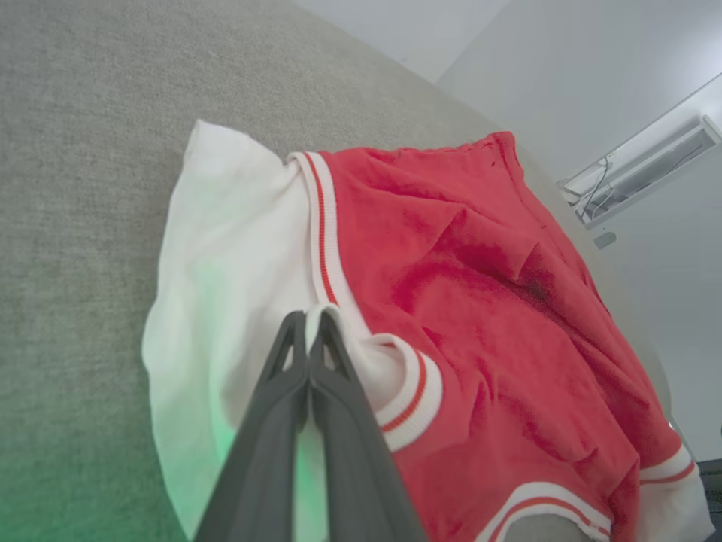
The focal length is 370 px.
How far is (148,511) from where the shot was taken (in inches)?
2.91

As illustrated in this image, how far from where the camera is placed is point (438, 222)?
18.1cm

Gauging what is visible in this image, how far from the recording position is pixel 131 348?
0.083m

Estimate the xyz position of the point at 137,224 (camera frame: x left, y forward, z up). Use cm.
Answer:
(6.2, 9.5, 1.3)

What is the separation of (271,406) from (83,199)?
0.244 ft

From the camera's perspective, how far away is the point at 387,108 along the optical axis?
232 millimetres

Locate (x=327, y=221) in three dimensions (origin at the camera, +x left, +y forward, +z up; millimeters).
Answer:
(13, 143, 19)

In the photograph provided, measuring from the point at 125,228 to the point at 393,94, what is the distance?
206 millimetres

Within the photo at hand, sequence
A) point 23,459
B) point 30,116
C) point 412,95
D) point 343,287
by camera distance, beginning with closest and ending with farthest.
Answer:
point 23,459 < point 30,116 < point 343,287 < point 412,95

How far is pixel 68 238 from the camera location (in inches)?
3.26

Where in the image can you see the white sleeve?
[225,248]

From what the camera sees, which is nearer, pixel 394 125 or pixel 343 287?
pixel 343 287

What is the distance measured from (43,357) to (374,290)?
0.109 metres

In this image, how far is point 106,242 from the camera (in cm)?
8.8

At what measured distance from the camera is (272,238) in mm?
123

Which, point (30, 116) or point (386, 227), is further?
point (386, 227)

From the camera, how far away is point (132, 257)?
0.298 feet
